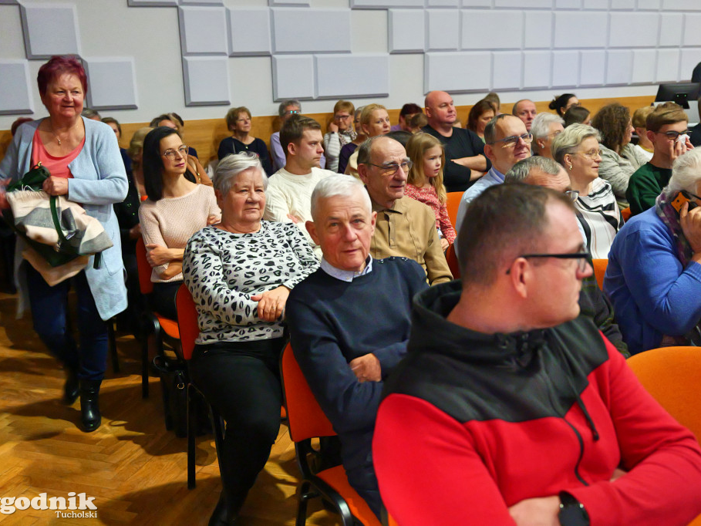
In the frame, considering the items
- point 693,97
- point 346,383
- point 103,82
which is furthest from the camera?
point 693,97

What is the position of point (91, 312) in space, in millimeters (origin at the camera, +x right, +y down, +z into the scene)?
(-1198, 230, 2912)

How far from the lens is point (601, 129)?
14.7 feet

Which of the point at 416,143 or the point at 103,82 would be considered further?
the point at 103,82

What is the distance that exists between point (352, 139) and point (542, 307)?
5182mm

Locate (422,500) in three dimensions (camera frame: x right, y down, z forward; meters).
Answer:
(0.12, 0.39, 1.04)

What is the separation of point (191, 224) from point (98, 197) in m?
0.55

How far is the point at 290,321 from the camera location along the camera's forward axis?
70.8 inches

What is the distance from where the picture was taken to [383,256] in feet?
9.06

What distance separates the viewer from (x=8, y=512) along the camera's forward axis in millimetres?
2308

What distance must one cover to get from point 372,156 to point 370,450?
5.37ft

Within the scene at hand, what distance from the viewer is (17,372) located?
3.56 meters

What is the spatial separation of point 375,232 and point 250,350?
828 millimetres

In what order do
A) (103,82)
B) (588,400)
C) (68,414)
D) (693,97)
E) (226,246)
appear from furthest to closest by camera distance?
(693,97)
(103,82)
(68,414)
(226,246)
(588,400)

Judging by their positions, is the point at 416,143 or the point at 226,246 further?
the point at 416,143

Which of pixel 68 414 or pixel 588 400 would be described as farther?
pixel 68 414

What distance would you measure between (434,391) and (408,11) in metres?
6.43

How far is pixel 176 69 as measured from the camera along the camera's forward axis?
18.8 ft

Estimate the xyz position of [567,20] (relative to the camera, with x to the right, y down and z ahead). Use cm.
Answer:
(267, -299, 773)

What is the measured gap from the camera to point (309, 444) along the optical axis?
1.93 m

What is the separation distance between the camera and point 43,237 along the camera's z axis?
2.56 meters

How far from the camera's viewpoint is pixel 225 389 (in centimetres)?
213

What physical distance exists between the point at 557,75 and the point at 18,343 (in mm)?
6683
